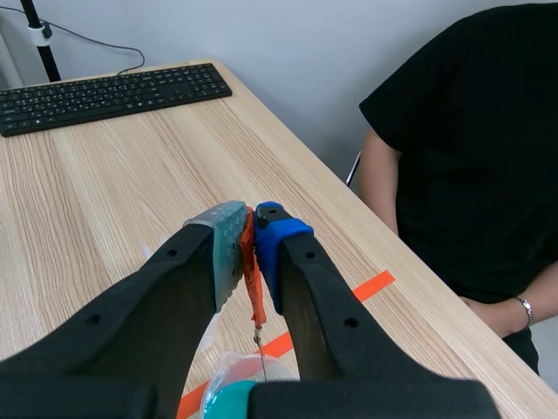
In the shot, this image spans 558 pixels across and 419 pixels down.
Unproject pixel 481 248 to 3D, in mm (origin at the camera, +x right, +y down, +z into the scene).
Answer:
(356, 73, 609)

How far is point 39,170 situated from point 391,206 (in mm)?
629

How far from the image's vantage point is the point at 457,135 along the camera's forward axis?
0.593 metres

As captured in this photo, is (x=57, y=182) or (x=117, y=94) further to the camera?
(x=117, y=94)

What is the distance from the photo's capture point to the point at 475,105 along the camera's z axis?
56.5cm

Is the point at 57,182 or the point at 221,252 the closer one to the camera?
the point at 221,252

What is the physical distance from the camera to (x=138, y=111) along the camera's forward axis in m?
0.655

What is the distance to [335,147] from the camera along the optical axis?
993 mm

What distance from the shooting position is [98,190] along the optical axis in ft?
1.708

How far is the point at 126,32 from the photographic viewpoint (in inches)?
32.07

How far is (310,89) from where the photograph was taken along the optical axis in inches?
34.25

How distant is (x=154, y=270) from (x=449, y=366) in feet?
1.508

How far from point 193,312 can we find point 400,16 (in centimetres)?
81.7

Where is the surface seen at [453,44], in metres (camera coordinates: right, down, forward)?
(0.294, -0.283, 0.585)

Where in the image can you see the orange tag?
(252,279)

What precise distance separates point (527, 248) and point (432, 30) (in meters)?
0.491

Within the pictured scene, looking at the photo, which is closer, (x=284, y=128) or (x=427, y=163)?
(x=427, y=163)

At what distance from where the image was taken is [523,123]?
0.526 meters
